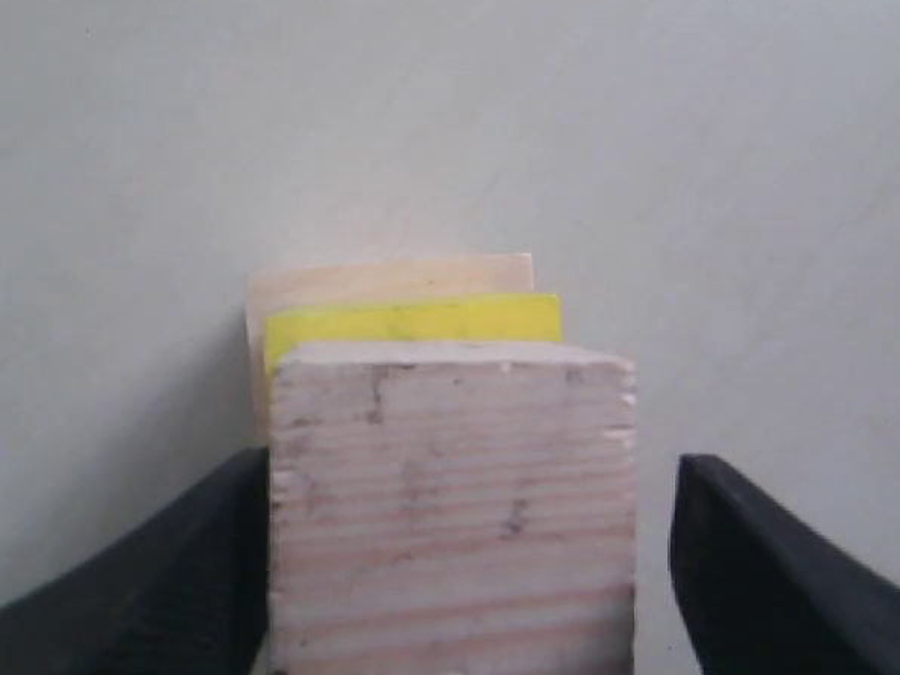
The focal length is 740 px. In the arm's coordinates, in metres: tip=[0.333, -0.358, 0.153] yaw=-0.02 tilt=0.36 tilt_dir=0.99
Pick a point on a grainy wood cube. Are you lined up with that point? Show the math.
Grainy wood cube: at (455, 477)
Spot straight below the gripper: (491, 505)
Error right in the image ≈ -0.009 m
Error up in the image ≈ 0.010 m
Image right, in the arm's axes = (cos(yaw), sin(yaw)) = (cos(-0.02), sin(-0.02)) = (1.000, -0.020)
Image up, in the arm's axes = (-sin(yaw), cos(yaw)) = (0.020, 1.000)
Move = error right · image right + error up · image up = -0.009 · (1.000, -0.020) + 0.010 · (0.020, 1.000) = (-0.009, 0.010) m
Target = tip + move = (0.333, -0.358) + (-0.009, 0.010) = (0.324, -0.348) m
Distance to move = √((-0.009)² + 0.010²) = 0.013 m
Lined up (within 0.02 m)? 0.013 < 0.02, so yes
